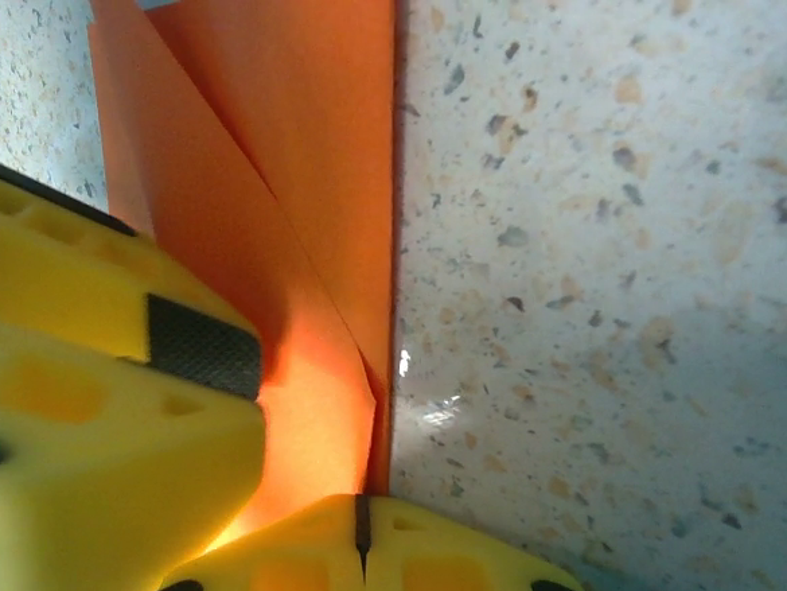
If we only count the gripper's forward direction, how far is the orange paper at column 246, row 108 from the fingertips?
2.6 cm
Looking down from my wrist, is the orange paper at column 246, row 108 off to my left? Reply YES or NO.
YES
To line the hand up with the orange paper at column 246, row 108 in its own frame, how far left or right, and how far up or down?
left by 2.0 cm, up by 6.6 cm
